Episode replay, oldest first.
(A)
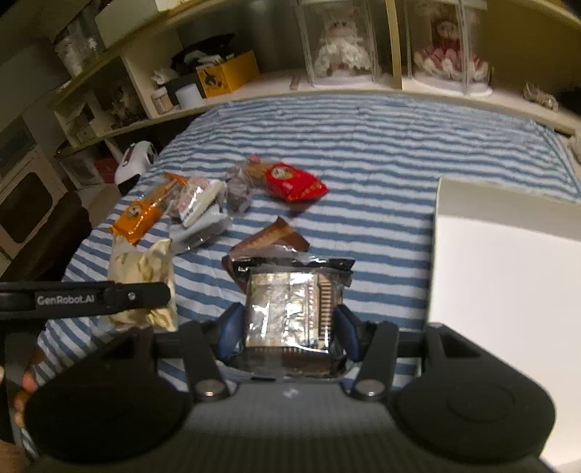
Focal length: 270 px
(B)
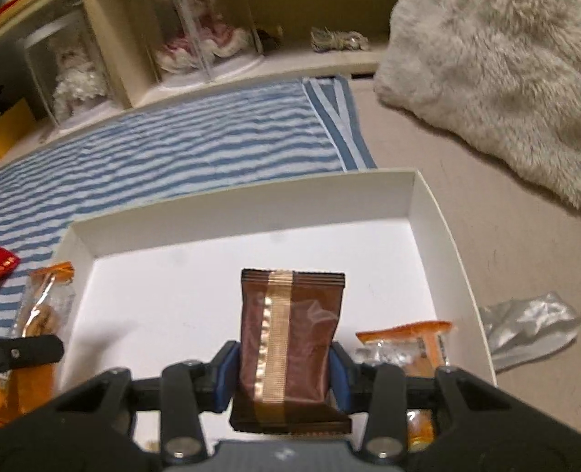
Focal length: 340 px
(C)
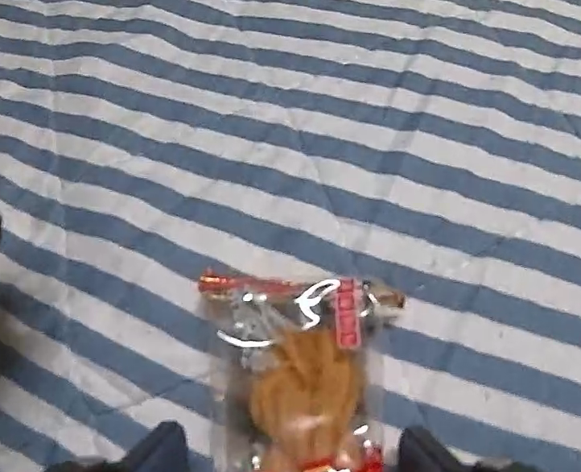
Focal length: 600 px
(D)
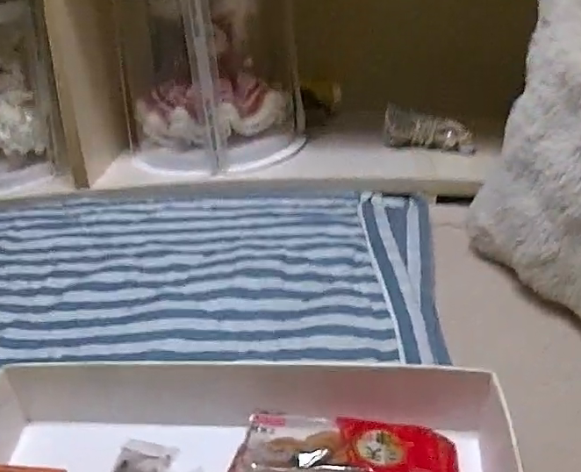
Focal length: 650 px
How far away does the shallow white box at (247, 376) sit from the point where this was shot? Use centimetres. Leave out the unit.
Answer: 39.1
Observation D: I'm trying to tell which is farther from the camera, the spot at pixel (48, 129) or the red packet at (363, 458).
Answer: spot at pixel (48, 129)
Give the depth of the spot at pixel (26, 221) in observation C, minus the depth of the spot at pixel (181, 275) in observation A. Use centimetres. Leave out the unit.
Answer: -5.5
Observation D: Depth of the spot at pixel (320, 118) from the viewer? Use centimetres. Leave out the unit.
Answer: 81.1
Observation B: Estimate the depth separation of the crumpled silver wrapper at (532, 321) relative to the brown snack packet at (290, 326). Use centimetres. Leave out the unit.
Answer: 8.1
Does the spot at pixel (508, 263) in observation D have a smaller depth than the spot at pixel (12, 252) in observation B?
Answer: No.
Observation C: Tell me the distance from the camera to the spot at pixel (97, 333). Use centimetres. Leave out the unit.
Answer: 20.2
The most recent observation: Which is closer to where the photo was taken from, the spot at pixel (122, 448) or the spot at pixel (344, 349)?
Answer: spot at pixel (122, 448)
